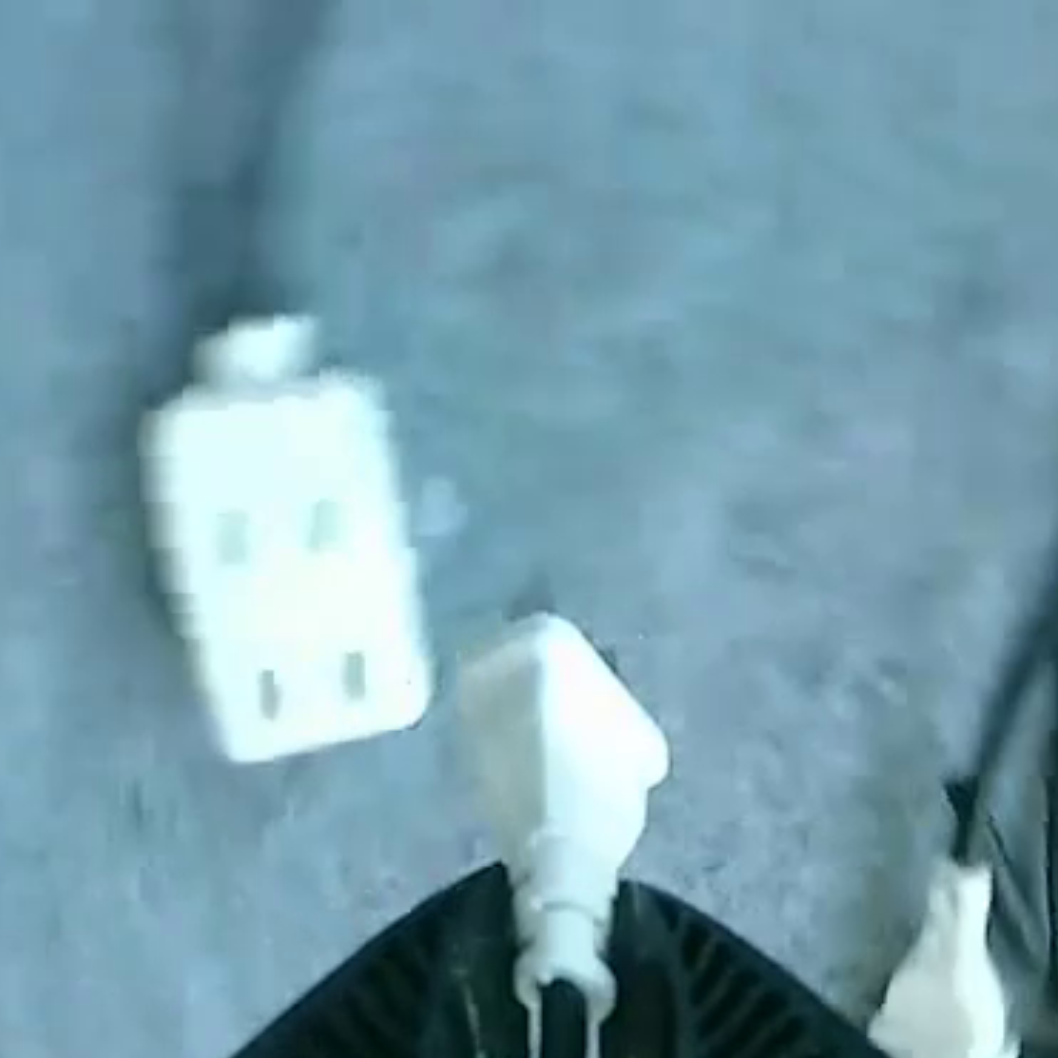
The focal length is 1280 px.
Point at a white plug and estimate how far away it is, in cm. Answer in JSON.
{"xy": [280, 534], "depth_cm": 17.4}
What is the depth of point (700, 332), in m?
0.192
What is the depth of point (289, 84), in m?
0.173
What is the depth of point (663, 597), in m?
0.204
